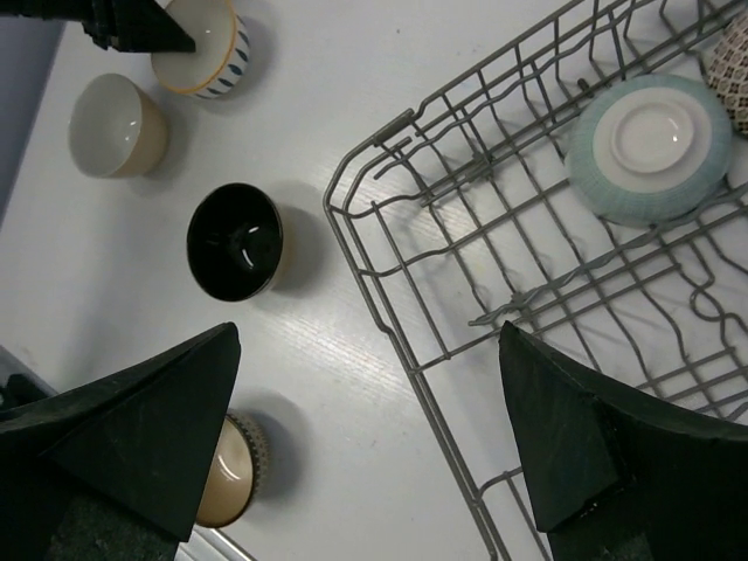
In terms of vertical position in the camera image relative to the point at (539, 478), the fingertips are further up.
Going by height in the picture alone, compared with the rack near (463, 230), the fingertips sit lower.
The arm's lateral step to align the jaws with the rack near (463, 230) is 75 mm to the right.
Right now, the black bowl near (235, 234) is 367 mm from the gripper tips.
